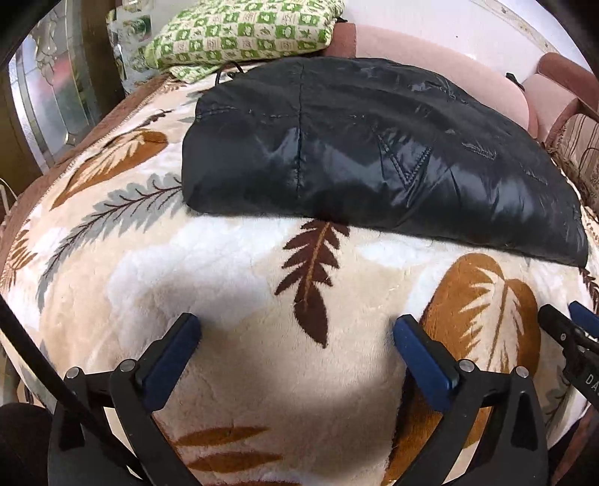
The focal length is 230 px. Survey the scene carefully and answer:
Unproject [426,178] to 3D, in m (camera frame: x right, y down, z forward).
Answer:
(0.077, -0.043, 0.118)

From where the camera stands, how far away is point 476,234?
0.13m

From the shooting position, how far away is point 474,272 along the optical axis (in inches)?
4.86

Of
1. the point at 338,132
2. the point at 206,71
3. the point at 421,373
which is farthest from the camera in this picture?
the point at 206,71

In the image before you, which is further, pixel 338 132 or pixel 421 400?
pixel 338 132

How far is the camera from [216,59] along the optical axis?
1.361 feet

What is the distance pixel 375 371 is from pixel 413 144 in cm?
13.2

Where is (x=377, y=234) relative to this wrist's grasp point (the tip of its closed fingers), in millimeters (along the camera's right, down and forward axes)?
(50, -44, 8)

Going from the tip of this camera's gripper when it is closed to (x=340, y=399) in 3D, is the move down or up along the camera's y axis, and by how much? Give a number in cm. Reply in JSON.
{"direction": "down", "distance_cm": 3.2}

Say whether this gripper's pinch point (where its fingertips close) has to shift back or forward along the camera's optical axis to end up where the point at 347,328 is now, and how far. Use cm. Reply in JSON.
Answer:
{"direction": "back", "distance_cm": 2.5}

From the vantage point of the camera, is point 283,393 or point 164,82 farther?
point 164,82

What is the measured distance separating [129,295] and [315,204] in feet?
0.41

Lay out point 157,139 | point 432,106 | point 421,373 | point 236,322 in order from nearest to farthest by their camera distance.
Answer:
point 421,373, point 236,322, point 432,106, point 157,139

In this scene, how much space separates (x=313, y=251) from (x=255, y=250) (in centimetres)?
3.3

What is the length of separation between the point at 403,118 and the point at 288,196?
0.11 meters

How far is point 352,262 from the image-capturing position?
126mm

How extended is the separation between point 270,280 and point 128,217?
13.0 cm

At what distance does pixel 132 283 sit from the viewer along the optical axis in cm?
11.3

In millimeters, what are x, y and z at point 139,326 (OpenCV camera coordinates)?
(-86, 42, 99)

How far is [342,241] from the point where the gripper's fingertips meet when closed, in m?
0.05

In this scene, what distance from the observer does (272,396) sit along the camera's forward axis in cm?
8.7

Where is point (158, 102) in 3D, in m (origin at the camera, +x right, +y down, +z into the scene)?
(-0.325, -0.343, 0.380)

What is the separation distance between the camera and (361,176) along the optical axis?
12.3cm

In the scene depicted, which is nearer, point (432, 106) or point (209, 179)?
point (209, 179)

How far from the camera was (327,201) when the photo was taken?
0.434 feet

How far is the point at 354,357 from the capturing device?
0.320 ft

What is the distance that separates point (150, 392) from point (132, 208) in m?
0.15
